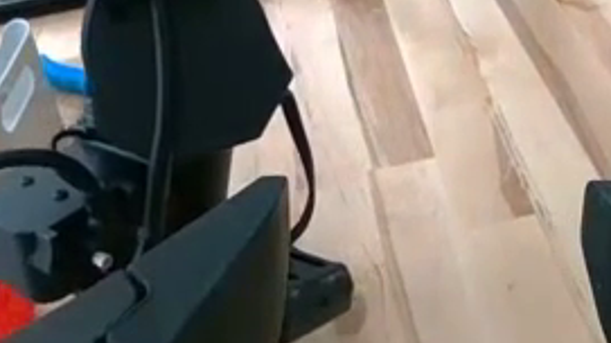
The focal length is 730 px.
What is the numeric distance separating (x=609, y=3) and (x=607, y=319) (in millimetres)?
521

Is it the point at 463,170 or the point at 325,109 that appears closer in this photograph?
the point at 463,170

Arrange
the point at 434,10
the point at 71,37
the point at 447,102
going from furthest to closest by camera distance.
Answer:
the point at 71,37 > the point at 434,10 > the point at 447,102

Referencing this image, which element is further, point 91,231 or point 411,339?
point 411,339

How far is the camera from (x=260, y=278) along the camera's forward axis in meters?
0.09

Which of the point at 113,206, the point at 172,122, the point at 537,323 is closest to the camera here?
the point at 172,122

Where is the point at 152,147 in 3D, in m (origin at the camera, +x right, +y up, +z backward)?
(-0.049, 0.008, -0.245)

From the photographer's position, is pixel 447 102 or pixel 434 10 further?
pixel 434 10

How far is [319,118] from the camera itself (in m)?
0.52

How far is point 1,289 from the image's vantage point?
0.38 m

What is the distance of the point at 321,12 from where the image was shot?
626 mm

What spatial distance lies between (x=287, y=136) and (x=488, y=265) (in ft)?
0.58

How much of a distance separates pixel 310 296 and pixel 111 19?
0.14 m

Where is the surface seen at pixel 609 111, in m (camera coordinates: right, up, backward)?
(0.199, 0.039, -0.459)

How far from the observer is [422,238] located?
1.366ft

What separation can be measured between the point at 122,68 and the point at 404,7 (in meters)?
0.41

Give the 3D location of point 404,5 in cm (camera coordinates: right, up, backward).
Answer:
(8.5, 14.2, -60.9)

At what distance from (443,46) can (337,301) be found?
29.5cm

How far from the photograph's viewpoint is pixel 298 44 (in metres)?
0.59

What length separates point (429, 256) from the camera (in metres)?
0.41

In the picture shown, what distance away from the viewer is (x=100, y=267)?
28.5 centimetres

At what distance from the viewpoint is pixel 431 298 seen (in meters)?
0.39
